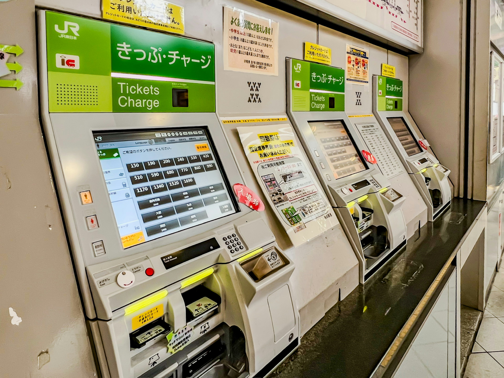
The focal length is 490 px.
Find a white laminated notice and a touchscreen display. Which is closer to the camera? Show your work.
White laminated notice: pixel (287, 181), depth ≈ 158.9 cm
Touchscreen display: pixel (162, 181), depth ≈ 124.8 cm
Depths: 124.8 < 158.9
Answer: touchscreen display
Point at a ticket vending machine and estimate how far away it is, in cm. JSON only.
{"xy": [345, 164], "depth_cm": 197.4}
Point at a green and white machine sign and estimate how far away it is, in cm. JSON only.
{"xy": [125, 69], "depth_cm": 126.2}
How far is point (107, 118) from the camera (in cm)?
122.0
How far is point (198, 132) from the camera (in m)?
1.41
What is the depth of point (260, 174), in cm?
152.5
